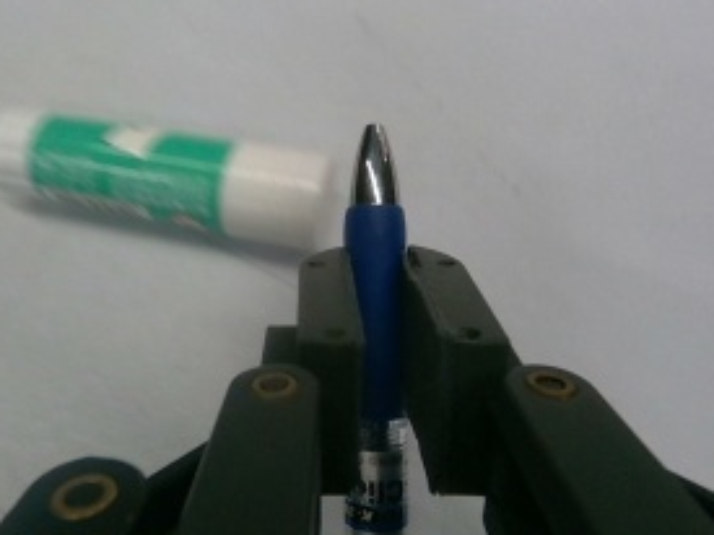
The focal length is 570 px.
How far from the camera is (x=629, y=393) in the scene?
14.9 centimetres

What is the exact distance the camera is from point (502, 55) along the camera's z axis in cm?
17.6

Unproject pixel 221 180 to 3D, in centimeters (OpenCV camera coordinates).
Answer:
(-3.5, -2.2, 14.3)

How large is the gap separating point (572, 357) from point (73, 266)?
0.14 m

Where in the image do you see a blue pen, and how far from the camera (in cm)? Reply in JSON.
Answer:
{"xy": [377, 253], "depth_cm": 10.1}

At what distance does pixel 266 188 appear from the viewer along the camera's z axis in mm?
143

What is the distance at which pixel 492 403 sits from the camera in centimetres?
7.5

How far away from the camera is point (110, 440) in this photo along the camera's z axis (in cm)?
15.2

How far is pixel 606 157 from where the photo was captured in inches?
6.52

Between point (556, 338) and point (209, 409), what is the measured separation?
0.313 ft

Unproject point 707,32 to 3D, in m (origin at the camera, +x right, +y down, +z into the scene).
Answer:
(0.105, -0.071, 0.174)

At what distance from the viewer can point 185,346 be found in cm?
15.7

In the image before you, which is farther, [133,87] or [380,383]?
[133,87]

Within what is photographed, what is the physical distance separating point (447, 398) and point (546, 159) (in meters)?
0.11

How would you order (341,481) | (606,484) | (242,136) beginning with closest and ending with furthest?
(606,484) < (341,481) < (242,136)

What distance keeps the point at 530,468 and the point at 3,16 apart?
221mm

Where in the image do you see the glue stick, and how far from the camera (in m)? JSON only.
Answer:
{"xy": [151, 188], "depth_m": 0.146}

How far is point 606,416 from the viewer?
67 millimetres

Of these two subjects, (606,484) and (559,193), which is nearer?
(606,484)
